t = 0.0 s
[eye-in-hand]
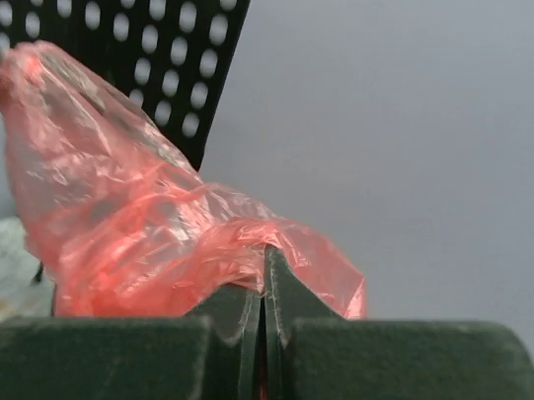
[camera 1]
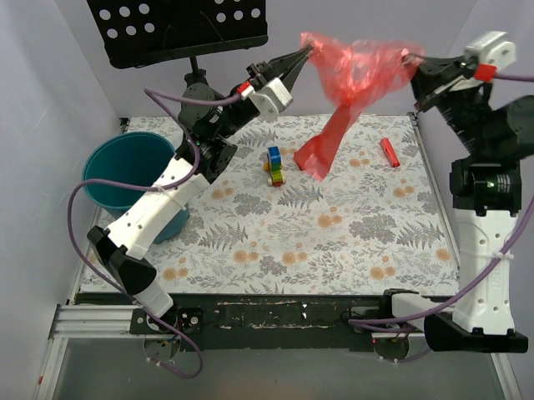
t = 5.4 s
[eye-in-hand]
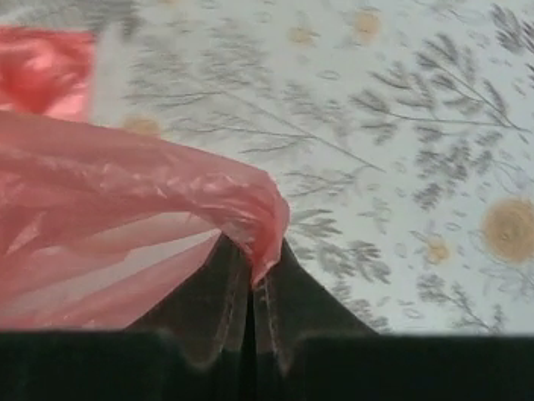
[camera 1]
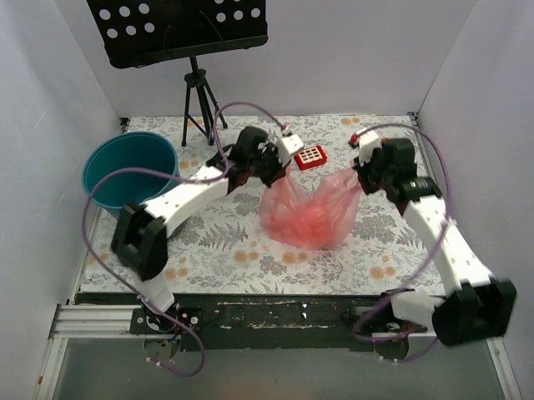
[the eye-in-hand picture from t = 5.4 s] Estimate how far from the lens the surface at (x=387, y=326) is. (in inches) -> 14.2 inches
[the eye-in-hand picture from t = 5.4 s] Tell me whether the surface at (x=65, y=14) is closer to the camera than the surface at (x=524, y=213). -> Yes
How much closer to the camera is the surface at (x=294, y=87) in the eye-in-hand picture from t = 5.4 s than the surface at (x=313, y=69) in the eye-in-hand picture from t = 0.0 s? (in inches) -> 11.5 inches
